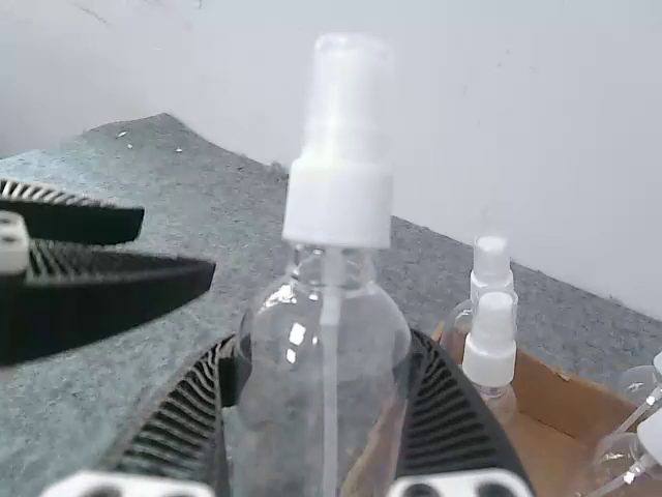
the point at (427, 78) depth value: 54.6 cm
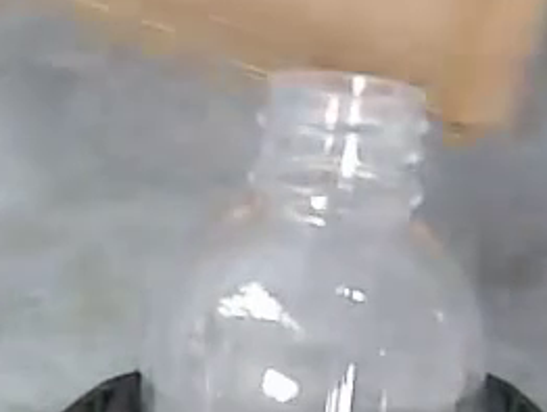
the point at (138, 291) depth value: 22.3 cm
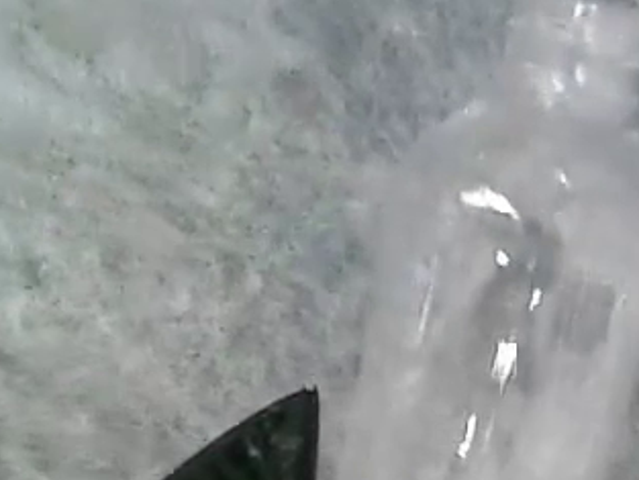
the point at (370, 370) depth value: 16.6 cm
